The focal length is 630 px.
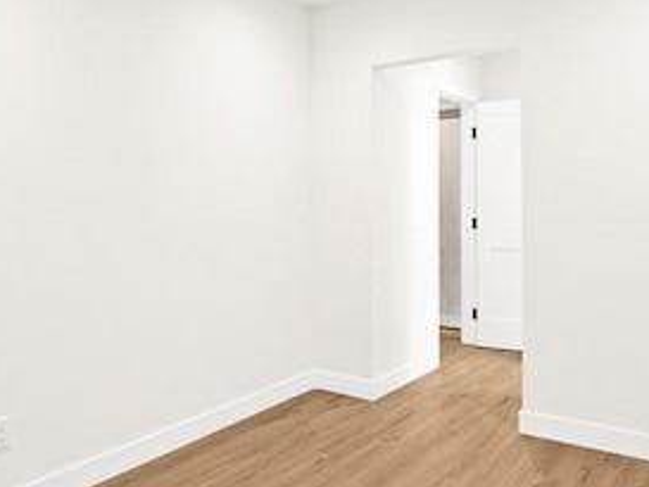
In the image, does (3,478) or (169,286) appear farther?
(169,286)

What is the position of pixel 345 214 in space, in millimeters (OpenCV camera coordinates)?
(131, -205, 4318)

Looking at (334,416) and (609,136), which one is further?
(334,416)

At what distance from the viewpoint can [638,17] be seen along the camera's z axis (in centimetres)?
321

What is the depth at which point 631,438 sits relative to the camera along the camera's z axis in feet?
11.1

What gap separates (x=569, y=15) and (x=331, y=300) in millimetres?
2294

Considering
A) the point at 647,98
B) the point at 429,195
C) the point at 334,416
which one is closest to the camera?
the point at 647,98

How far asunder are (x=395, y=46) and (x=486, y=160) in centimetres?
204

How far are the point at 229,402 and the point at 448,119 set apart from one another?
13.5 ft

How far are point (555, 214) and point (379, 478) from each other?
5.45ft

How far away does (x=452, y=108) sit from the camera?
6.61 m

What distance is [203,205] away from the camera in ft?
11.8

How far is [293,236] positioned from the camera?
14.1 ft

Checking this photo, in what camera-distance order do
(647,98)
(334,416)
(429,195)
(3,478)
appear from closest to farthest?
1. (3,478)
2. (647,98)
3. (334,416)
4. (429,195)

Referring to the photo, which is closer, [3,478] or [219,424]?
[3,478]

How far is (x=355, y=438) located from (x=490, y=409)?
992mm

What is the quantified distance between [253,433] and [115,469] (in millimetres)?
832

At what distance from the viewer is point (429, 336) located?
5.03 meters

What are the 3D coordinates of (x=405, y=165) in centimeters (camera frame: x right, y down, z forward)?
(57, -58, 460)

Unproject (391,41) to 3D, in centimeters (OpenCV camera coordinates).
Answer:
(42, -132, 405)

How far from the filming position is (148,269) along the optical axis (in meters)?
3.27

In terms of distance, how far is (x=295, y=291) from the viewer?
4342 millimetres

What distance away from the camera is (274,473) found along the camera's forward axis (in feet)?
10.4
